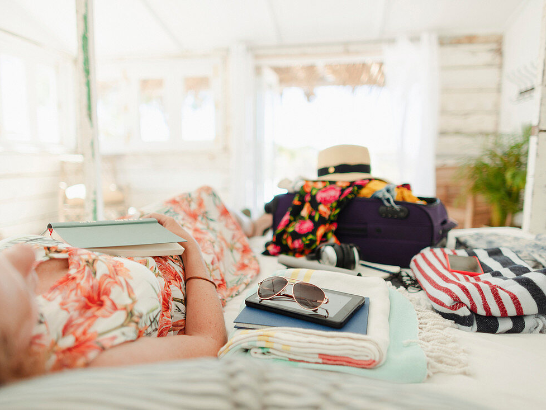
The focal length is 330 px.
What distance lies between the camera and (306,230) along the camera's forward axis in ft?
5.16

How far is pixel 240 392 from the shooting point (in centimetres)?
37

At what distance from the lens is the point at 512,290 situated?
855 mm

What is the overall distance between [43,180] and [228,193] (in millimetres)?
2002

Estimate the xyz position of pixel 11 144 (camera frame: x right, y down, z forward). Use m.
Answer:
(-2.43, -0.57, 2.97)

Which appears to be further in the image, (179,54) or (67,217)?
(179,54)

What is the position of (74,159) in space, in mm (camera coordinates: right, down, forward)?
(-2257, -521, 3666)

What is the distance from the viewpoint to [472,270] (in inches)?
44.2

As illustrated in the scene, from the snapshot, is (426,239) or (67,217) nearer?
(426,239)

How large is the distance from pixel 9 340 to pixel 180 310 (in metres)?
0.49

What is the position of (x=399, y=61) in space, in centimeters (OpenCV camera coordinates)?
(139, -158, 369)

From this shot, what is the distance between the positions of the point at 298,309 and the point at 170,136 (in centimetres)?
387

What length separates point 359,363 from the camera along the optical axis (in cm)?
62

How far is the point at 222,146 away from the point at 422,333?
12.0 ft

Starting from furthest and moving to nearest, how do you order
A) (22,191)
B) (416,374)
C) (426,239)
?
1. (22,191)
2. (426,239)
3. (416,374)

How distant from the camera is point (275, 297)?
32.0 inches

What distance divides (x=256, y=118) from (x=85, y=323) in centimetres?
383

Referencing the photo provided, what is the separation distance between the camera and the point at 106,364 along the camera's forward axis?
50 centimetres

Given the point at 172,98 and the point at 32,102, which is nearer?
the point at 32,102

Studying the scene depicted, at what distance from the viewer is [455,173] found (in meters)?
3.53

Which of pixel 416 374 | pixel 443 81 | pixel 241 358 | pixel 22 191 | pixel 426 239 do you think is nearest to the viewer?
pixel 241 358

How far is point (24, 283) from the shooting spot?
0.45 metres

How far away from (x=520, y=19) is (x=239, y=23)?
2732 mm
